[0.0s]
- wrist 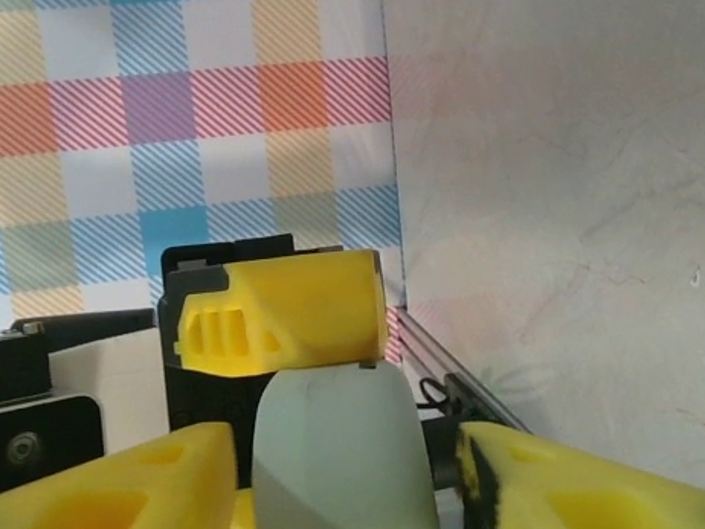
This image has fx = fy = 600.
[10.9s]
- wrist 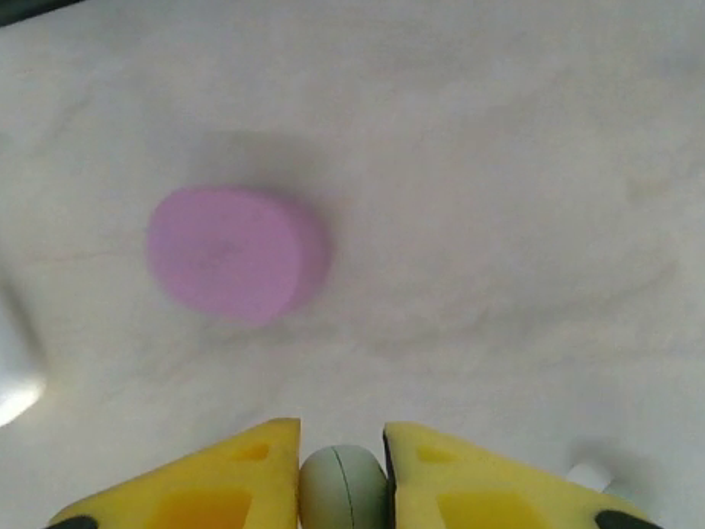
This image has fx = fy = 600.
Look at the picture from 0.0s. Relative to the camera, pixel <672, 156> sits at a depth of 29cm.
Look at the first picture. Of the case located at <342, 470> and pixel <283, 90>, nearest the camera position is the case located at <342, 470>.
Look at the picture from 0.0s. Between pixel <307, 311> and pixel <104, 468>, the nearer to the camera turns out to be pixel <104, 468>.
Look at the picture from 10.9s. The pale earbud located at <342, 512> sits 9cm from the camera.
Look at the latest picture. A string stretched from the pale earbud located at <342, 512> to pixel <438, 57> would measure 13cm.
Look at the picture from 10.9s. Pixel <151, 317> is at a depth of 23cm.
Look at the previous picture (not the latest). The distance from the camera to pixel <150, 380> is 19cm.
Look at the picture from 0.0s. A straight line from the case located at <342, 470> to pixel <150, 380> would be 11cm long.
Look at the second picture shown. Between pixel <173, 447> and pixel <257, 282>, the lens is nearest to pixel <257, 282>.
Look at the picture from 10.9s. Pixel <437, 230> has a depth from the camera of 18cm.
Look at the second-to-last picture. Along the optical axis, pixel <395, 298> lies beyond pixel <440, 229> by 23cm.
